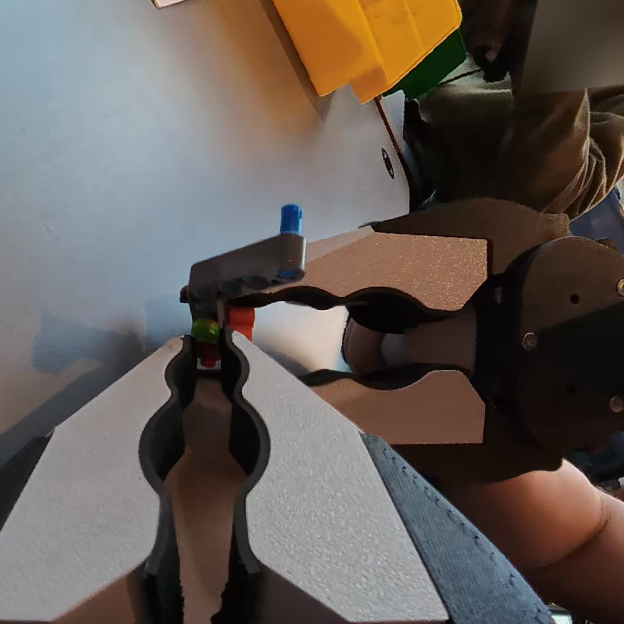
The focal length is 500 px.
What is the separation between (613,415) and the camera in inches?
7.73

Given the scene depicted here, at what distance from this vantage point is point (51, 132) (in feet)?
0.48

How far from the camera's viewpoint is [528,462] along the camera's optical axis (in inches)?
7.36

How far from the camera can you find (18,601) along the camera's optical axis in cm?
5.5

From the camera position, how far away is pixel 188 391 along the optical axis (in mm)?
126

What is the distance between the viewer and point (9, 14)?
0.14 m

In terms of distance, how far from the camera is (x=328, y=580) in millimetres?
66

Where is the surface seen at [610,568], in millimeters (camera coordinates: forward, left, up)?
(384, -206, -188)

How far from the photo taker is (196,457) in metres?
0.16

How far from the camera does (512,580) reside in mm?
71

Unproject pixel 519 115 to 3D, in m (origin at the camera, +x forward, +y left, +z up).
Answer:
(0.807, -0.264, 0.255)

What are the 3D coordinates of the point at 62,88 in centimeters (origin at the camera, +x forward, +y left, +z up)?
(15.6, 8.0, 6.9)
